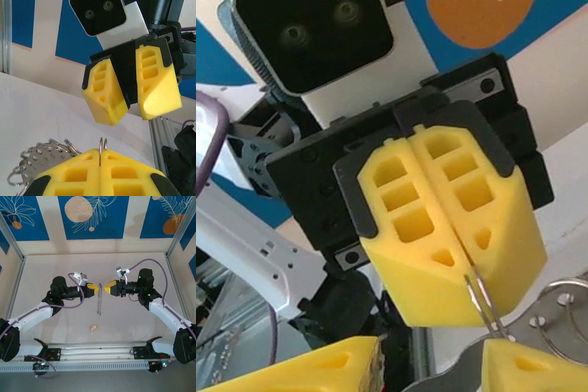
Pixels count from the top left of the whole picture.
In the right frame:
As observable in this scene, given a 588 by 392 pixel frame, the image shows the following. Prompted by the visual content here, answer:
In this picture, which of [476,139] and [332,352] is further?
[476,139]

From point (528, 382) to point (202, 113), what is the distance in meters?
0.328

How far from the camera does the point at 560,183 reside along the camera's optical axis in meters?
0.617

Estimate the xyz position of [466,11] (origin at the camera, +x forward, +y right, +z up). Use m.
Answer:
(0.675, 0.108, 0.267)

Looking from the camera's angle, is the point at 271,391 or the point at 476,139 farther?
the point at 476,139

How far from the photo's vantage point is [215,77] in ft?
2.405

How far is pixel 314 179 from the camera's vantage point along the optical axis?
18.0cm

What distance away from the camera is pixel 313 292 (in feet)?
1.624

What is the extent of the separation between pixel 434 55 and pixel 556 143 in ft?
0.736

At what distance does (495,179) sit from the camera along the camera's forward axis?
13.6 centimetres

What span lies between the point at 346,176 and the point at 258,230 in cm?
35.9

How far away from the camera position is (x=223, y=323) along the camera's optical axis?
1033 mm

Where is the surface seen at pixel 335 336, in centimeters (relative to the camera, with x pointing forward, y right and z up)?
(49.2, -5.7, -14.4)

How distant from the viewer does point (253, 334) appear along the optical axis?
34.96 inches

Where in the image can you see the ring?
[480, 295]

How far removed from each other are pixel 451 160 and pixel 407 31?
0.054 metres

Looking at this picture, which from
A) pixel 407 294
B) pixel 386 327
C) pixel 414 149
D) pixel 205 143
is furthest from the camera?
pixel 386 327

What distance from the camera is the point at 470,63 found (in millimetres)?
186
